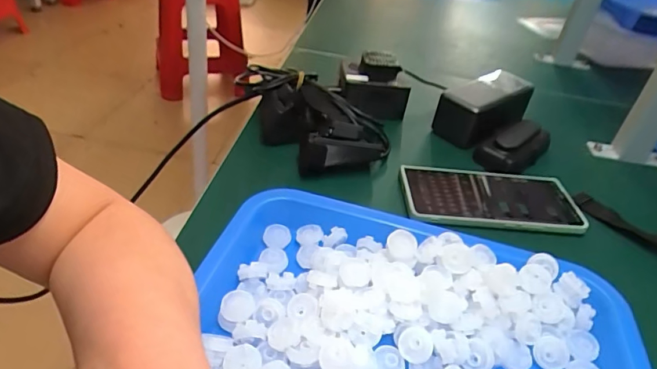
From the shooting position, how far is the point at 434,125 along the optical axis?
0.504 m

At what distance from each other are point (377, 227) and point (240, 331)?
0.427 feet

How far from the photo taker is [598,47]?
686 millimetres

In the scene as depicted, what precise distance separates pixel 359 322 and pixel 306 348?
0.118 feet

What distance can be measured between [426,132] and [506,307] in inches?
9.81

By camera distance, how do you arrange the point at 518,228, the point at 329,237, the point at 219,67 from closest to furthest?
the point at 329,237, the point at 518,228, the point at 219,67

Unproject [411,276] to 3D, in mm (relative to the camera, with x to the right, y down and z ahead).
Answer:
(55, 62, 303)

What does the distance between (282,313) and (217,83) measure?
1557 mm

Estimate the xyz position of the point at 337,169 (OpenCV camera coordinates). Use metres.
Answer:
(0.009, -0.014, 0.430)

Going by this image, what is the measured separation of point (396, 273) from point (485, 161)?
204mm

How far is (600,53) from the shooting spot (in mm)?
690

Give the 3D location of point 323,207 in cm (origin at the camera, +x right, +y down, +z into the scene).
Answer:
(-0.4, 1.8, 36.1)

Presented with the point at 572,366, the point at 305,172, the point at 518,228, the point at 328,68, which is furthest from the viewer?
the point at 328,68

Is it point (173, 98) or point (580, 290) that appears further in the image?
point (173, 98)

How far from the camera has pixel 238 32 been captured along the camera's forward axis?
1.946 m

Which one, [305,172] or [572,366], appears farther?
[305,172]

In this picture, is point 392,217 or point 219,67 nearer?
point 392,217

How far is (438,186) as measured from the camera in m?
0.414

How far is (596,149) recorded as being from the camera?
518 millimetres

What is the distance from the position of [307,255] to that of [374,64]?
256 millimetres

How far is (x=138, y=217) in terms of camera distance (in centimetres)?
28.8

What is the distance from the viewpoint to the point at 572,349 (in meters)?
0.297

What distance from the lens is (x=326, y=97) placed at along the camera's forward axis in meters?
0.468
